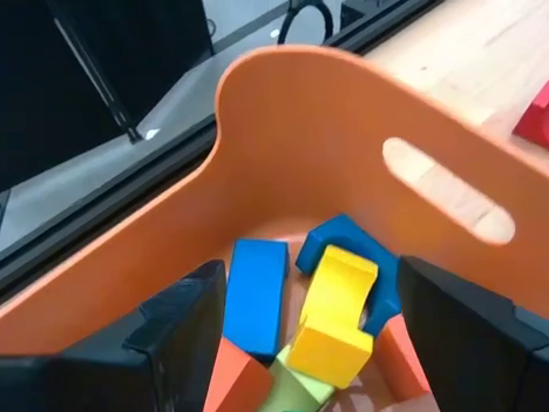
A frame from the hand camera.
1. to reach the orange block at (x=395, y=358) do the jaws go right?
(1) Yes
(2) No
1
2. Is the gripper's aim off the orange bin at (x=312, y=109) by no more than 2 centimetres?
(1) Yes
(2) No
2
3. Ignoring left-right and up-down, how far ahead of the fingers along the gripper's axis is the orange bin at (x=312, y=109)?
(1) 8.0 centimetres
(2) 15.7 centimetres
1
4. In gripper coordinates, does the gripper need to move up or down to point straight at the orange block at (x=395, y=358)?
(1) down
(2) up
1
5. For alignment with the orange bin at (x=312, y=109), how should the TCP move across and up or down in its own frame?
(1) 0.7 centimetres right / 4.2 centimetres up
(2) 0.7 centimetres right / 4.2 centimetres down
1
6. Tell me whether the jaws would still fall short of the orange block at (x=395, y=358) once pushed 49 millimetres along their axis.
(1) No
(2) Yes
1
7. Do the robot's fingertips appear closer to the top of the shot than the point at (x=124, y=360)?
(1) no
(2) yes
2
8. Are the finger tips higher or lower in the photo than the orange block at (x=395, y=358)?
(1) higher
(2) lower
1
